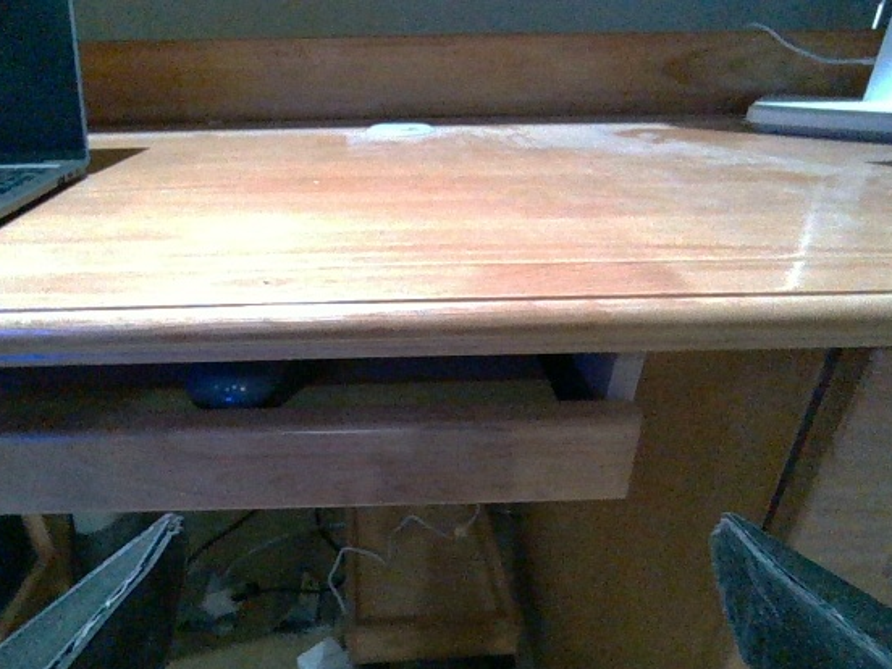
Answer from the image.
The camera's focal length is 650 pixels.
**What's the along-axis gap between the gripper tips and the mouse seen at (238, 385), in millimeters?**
187 millimeters

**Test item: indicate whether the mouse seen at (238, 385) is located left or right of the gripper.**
Left

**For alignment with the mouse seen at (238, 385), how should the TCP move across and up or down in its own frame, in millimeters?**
Left: 80 millimeters and down: 77 millimeters

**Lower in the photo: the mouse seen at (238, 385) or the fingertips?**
The fingertips

